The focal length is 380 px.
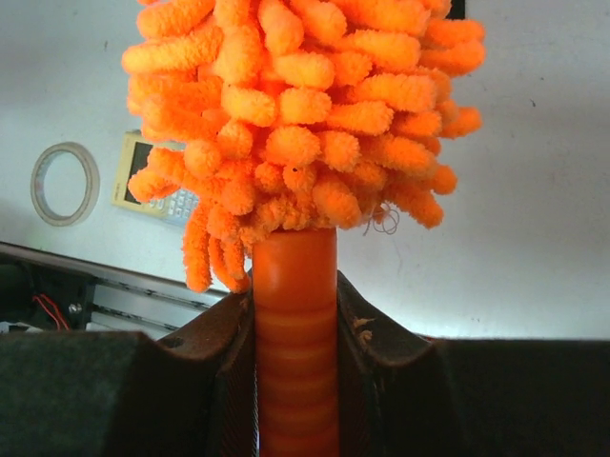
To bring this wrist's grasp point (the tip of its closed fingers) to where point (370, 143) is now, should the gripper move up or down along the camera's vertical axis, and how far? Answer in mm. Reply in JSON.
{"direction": "up", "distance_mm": 40}

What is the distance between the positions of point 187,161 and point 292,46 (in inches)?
1.39

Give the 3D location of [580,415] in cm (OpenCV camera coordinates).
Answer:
(2.2, 1.5, 3.0)

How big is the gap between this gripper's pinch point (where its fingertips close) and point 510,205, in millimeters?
206

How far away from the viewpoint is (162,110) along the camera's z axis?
0.277ft

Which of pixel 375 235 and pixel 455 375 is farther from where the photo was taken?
pixel 375 235

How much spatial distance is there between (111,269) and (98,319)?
57 millimetres

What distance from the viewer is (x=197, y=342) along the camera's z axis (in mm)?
81

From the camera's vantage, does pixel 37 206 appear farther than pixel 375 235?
Yes

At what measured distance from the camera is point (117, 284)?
39.9cm

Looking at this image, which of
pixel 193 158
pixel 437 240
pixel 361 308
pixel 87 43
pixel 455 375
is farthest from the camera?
pixel 87 43

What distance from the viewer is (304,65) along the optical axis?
0.273ft

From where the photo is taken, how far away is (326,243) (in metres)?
0.105

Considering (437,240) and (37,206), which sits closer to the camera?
(437,240)

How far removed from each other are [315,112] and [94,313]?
1.354 feet

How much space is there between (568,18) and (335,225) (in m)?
0.292

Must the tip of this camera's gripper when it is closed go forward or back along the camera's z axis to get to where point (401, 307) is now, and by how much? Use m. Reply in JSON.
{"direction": "forward", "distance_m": 0.154}

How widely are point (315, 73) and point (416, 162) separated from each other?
33 mm

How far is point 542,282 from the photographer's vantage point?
27.2 centimetres

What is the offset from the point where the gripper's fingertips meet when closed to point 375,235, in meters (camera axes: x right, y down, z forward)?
(0.060, -0.015, 0.162)

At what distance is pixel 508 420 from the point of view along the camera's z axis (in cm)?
3.1

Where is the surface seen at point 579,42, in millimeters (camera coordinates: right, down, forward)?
(196, -136, 267)

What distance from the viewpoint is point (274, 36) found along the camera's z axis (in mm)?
83

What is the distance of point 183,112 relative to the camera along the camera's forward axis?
0.288 ft

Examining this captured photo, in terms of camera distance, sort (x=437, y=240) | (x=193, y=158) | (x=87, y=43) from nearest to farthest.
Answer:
(x=193, y=158) → (x=437, y=240) → (x=87, y=43)

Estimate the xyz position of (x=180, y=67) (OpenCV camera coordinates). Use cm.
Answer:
(-3.1, -4.1, 9.3)

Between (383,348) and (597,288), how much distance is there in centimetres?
26.3
